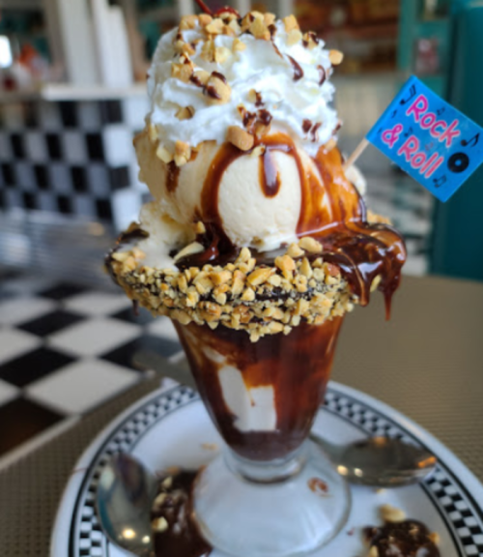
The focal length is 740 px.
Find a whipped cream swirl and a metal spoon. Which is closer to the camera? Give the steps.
Whipped cream swirl: pixel (245, 73), depth ≈ 31.5 cm
Metal spoon: pixel (346, 458), depth ≈ 38.5 cm
Compare the depths: 31.5 < 38.5
Answer: whipped cream swirl
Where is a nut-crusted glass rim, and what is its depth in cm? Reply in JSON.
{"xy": [240, 289], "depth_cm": 29.1}
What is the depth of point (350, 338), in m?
0.49
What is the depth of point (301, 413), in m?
0.36
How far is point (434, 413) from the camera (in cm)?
40.7
